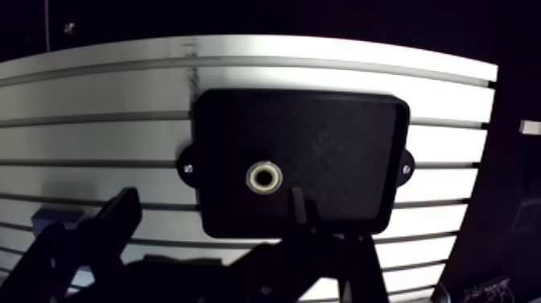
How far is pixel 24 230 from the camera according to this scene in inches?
12.95

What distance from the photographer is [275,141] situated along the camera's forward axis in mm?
291

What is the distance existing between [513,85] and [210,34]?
1.632m

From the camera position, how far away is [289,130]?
0.288m

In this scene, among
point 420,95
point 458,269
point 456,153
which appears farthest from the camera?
point 458,269

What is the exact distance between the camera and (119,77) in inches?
10.37

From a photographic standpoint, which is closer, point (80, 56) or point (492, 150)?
point (80, 56)

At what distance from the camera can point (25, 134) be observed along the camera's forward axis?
0.277m

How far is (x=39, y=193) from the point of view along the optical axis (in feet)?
1.004

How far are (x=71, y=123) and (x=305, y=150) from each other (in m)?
0.247

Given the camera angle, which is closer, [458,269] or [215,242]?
[215,242]

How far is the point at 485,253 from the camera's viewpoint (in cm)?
158.7

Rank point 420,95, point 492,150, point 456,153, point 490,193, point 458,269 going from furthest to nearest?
1. point 458,269
2. point 490,193
3. point 492,150
4. point 456,153
5. point 420,95

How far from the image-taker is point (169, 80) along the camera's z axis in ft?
0.880

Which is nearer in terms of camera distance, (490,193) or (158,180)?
(158,180)

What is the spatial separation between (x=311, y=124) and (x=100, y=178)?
0.756ft

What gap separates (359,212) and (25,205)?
1.383 feet

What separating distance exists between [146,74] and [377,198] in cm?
26.7

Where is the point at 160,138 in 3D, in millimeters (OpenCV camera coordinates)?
(-104, -21, 288)

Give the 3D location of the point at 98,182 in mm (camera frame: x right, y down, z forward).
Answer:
(-186, 25, 304)

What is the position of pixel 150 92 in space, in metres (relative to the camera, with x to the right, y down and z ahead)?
(-0.109, -0.063, 0.271)

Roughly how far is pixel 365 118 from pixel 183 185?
0.636 ft

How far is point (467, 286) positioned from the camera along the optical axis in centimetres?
169.2
